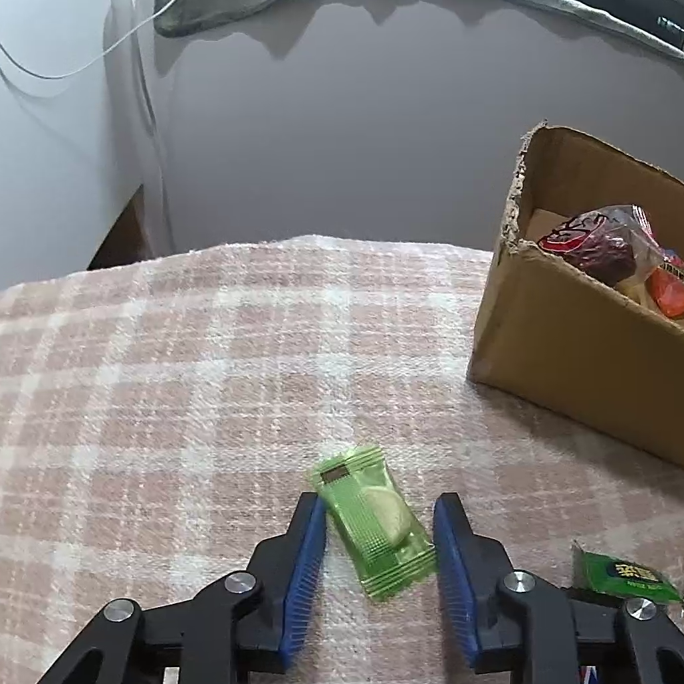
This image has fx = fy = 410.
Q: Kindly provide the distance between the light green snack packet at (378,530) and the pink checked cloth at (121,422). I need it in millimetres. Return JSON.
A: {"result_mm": 104}
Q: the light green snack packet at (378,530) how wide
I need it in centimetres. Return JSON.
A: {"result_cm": 2.3}
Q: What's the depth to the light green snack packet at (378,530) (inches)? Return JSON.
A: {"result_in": 4.7}
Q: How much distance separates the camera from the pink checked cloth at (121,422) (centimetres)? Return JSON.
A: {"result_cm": 13.5}
